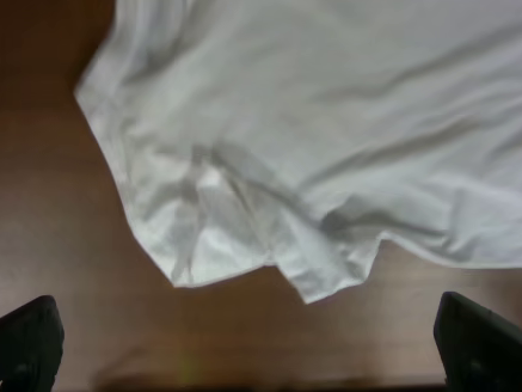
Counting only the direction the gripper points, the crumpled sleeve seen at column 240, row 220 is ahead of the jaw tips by 23 cm.
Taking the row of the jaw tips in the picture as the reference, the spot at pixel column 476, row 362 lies below it.
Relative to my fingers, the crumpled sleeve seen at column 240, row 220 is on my left.
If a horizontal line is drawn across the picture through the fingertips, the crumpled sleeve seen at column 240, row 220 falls above it.
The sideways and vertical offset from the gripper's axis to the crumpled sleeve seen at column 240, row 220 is 1 cm to the left and 12 cm down.
